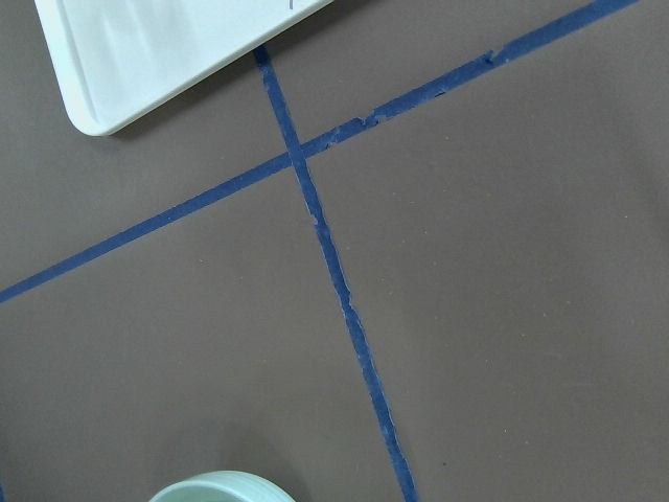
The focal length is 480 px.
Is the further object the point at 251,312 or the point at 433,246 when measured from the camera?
the point at 251,312

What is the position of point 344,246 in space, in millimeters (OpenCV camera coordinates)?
(6, -2, 311)

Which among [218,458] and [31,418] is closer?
[218,458]

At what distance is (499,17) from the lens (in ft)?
0.883

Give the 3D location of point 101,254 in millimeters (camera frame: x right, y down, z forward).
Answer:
(-190, 4, 392)

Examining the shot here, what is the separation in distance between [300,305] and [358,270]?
4.8cm

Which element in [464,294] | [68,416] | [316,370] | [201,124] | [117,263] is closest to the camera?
[464,294]

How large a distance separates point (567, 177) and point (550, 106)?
0.040 m

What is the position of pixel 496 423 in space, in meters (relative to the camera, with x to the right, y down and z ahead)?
(0.093, 0.101, 0.282)

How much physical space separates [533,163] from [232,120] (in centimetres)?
19.9

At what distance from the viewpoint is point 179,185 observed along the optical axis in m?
0.359

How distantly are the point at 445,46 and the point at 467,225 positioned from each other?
0.105m

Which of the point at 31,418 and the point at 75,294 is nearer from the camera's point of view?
the point at 75,294

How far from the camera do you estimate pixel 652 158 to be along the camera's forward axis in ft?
0.805

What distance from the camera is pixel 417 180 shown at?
29.1cm

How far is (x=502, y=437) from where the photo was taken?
0.921 feet

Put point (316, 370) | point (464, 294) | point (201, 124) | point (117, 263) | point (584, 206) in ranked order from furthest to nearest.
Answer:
point (117, 263) → point (201, 124) → point (316, 370) → point (464, 294) → point (584, 206)

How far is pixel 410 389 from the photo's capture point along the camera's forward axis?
0.300 meters

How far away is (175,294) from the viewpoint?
1.200 feet

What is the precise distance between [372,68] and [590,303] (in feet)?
0.608

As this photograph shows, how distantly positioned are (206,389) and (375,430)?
13.2 centimetres

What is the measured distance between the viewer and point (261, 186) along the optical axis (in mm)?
332

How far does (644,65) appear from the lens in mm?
244
